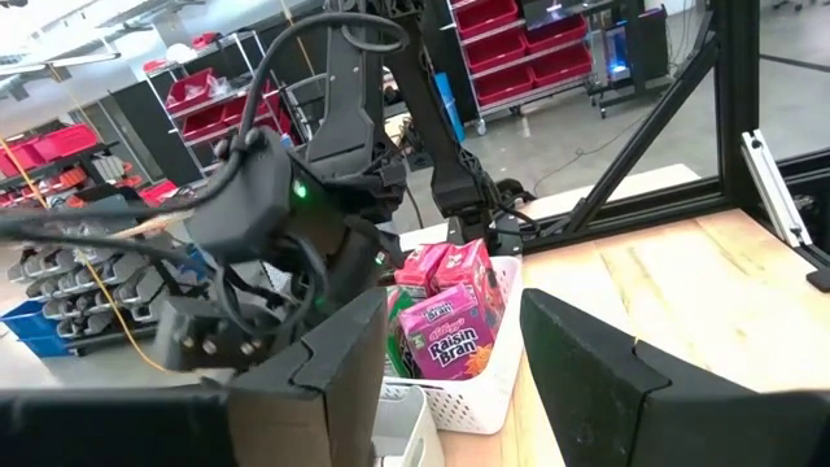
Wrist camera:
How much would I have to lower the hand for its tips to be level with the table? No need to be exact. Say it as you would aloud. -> two hundred ninety-eight millimetres
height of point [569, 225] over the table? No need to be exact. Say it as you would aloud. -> twenty-seven millimetres
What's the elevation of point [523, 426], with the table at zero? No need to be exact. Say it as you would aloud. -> zero millimetres
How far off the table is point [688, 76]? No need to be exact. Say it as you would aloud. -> one hundred ninety-six millimetres
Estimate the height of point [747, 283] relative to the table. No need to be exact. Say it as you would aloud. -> zero millimetres
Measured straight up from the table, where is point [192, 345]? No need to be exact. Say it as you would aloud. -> two hundred fifty-nine millimetres
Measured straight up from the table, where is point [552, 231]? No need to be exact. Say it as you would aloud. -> twenty-two millimetres
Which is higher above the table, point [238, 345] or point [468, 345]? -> point [238, 345]
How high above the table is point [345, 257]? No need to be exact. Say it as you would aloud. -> two hundred forty-eight millimetres
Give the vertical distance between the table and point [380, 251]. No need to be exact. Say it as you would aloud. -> two hundred thirty-five millimetres
